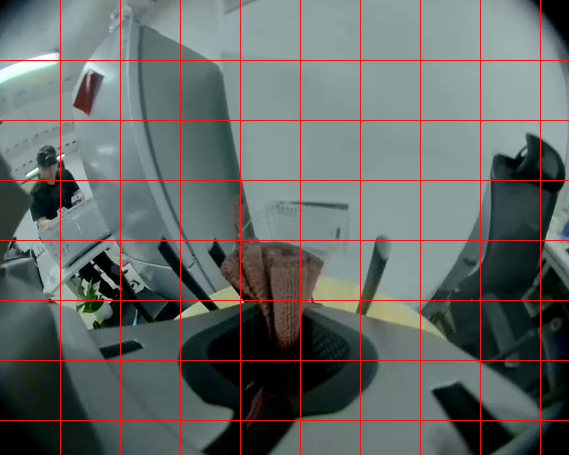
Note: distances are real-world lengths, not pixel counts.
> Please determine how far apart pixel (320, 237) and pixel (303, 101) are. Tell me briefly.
Looks like 44.9 cm.
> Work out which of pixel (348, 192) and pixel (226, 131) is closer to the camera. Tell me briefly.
It looks like pixel (348, 192) is nearer.
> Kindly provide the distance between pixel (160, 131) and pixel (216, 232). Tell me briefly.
Just about 44.0 cm.
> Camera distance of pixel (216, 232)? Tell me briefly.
Looks like 62.9 cm.
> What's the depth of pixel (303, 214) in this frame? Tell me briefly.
Roughly 53.8 cm from the viewpoint.
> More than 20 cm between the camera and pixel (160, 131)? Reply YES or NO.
YES
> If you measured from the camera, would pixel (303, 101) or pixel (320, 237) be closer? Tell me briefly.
It looks like pixel (303, 101) is nearer.
